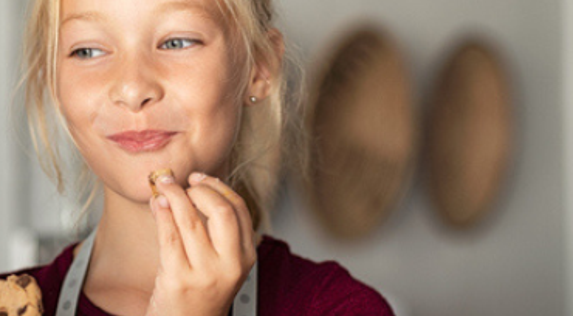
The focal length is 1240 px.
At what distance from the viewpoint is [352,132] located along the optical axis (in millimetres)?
3038

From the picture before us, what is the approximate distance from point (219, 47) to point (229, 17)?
0.8 inches

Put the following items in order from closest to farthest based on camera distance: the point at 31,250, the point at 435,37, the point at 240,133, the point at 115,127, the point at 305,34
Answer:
the point at 115,127, the point at 240,133, the point at 31,250, the point at 305,34, the point at 435,37

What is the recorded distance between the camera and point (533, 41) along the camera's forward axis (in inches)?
156

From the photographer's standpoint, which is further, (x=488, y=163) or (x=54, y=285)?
(x=488, y=163)

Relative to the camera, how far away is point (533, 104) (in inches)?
156

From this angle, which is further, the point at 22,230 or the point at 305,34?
the point at 305,34

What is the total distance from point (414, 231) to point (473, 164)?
0.36m

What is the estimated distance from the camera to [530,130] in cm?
396

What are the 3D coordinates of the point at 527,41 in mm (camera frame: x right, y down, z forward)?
(739, -359, 3924)

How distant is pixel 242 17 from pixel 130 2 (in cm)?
7

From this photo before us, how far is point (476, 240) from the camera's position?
3577 millimetres

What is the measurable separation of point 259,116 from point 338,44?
2154mm

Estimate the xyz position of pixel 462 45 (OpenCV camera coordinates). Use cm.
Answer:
(48, -31, 348)

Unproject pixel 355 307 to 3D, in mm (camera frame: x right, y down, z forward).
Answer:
(41, 89, 736)

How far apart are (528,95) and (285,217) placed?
4.61 ft

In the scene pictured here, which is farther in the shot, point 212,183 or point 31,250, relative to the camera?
point 31,250

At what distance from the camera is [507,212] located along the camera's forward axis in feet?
12.4

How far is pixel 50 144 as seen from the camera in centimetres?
73

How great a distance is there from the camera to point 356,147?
305 cm

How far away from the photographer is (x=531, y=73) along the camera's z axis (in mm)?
3965

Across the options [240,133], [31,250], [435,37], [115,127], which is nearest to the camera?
[115,127]

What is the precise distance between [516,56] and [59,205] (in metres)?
2.04
